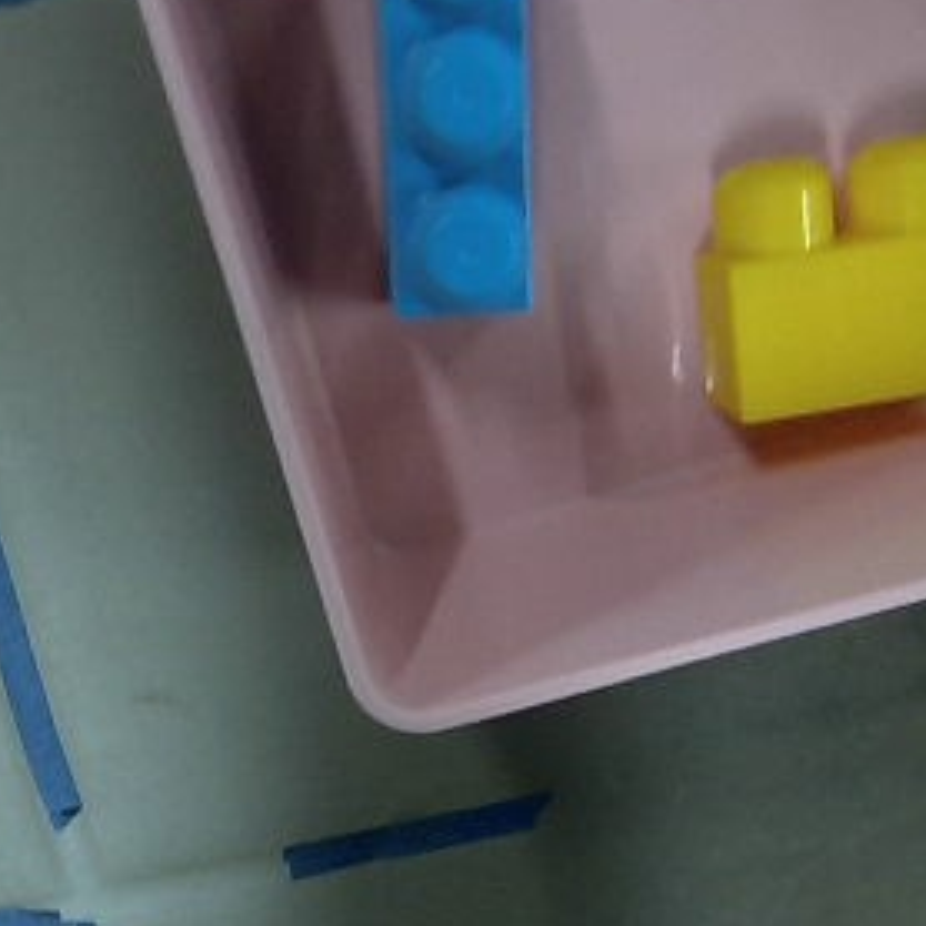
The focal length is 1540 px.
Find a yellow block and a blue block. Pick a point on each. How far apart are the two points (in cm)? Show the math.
Yellow block: pixel (891, 304), depth ≈ 35.4 cm
Blue block: pixel (454, 94), depth ≈ 31.5 cm
Offset across the image ≈ 11.1 cm
Depth offset = 35.4 - 31.5 = 3.9 cm
Distance = √(offset across the image² + depth offset²) = √(11.1² + 3.9²) = 11.8 cm
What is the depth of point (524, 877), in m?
0.425
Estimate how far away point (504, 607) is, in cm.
34.5
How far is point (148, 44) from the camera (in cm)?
36.9
